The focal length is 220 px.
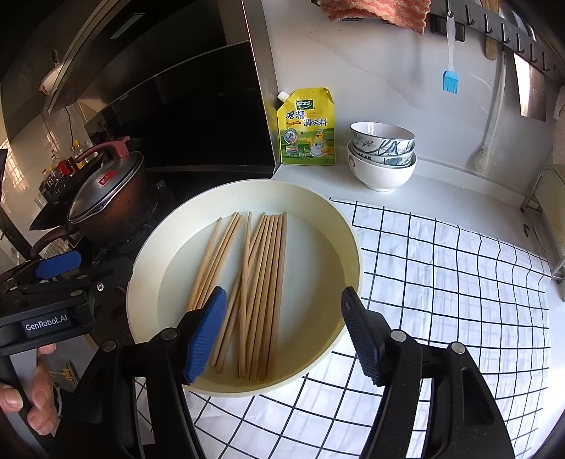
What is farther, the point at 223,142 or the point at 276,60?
the point at 223,142

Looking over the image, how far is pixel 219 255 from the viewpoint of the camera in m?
0.302

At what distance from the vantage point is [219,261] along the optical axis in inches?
11.70

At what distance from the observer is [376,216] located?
1.084 ft

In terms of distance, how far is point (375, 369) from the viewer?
0.199ft

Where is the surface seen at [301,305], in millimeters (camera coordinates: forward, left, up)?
(242, -22, -87)

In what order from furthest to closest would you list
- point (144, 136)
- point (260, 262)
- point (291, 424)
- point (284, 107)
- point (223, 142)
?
point (144, 136), point (223, 142), point (284, 107), point (260, 262), point (291, 424)

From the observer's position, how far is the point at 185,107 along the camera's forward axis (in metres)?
0.416

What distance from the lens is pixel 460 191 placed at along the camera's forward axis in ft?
1.214

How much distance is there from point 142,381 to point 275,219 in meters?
0.316

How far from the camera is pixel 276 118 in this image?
0.432 m

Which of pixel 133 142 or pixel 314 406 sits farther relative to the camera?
pixel 133 142

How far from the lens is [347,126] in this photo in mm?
418

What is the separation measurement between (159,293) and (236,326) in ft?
0.445

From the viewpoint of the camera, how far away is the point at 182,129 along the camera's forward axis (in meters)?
0.469

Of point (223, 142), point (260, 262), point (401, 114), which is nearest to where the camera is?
point (260, 262)

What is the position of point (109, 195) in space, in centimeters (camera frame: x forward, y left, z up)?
(25.1, 26.3, 5.6)

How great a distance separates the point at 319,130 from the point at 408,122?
19.4 centimetres

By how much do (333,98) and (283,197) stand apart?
0.254 m

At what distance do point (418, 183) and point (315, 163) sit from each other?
23.4 cm

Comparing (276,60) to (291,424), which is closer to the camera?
(291,424)

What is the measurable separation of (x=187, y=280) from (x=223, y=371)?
14.2 cm

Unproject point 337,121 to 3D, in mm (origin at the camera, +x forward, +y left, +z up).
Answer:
(417, -116, 233)
